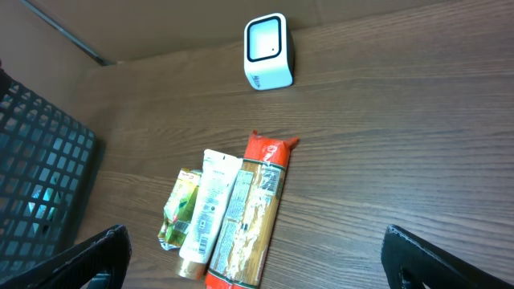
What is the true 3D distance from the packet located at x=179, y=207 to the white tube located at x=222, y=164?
10.3 cm
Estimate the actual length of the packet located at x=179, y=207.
13.8 cm
